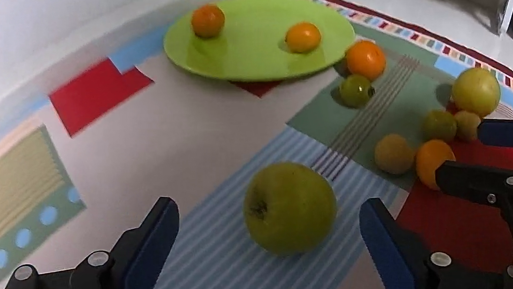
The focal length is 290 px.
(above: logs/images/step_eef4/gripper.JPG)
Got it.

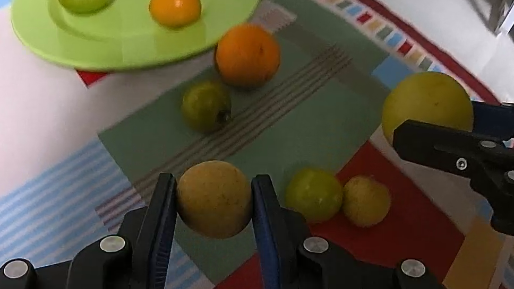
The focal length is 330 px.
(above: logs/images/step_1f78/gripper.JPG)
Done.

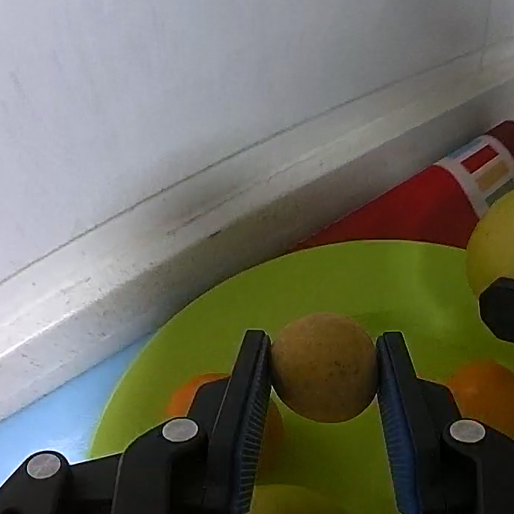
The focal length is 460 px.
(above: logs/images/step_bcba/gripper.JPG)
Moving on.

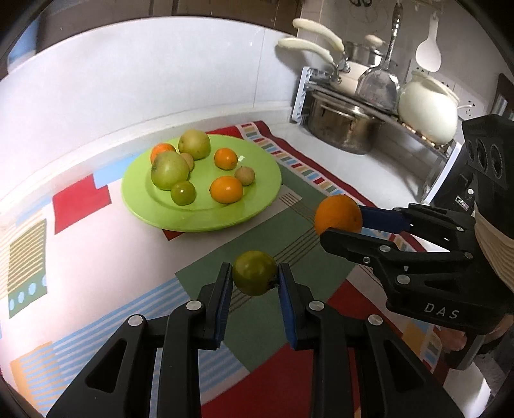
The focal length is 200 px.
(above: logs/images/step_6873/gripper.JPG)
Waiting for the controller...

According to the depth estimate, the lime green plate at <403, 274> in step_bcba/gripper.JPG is 8 inches from the camera.
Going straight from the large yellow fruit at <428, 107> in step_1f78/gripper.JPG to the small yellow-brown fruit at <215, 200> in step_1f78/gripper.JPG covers 4 inches.
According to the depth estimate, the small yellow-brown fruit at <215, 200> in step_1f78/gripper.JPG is 4 inches from the camera.
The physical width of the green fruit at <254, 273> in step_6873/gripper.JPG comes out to 1 inch.
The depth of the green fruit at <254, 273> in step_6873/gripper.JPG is 4 inches.
